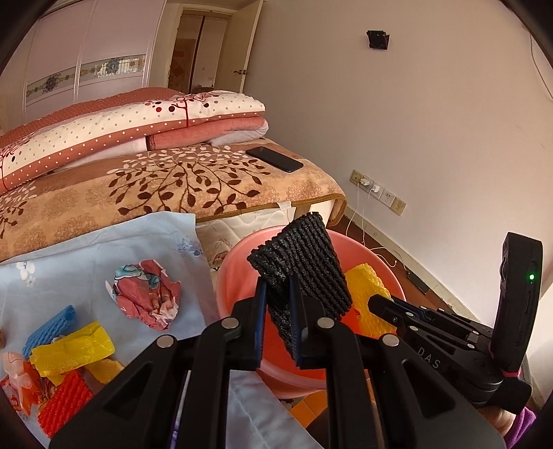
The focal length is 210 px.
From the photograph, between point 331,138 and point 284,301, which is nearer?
point 284,301

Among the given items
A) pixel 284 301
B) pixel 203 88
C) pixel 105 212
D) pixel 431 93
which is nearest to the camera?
pixel 284 301

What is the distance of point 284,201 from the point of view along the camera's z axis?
18.45 inches

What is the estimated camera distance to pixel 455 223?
2.790 ft

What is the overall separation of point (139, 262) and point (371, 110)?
1398 millimetres

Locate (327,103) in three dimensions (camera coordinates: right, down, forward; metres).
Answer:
(0.370, -0.916, 1.349)

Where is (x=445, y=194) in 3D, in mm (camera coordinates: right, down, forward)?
(906, -179, 872)

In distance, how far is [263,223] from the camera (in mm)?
496

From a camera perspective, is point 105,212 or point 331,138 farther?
point 331,138

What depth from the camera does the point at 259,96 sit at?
1973mm

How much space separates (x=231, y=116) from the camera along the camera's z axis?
0.54 meters

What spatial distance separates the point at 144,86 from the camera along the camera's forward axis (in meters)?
1.58

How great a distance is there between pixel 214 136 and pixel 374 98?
3.521 feet

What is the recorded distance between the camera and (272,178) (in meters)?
0.47

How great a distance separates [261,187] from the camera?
0.44 m

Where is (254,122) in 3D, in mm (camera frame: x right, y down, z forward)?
(-70, -329, 607)

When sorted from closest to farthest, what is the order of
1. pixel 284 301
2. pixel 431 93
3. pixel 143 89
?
pixel 284 301
pixel 431 93
pixel 143 89

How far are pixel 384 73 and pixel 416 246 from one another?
1078 mm

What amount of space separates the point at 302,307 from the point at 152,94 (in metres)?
1.48

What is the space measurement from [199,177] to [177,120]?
0.20 m

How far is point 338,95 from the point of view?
1253 mm

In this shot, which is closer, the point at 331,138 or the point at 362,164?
the point at 362,164

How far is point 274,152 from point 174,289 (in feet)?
1.59
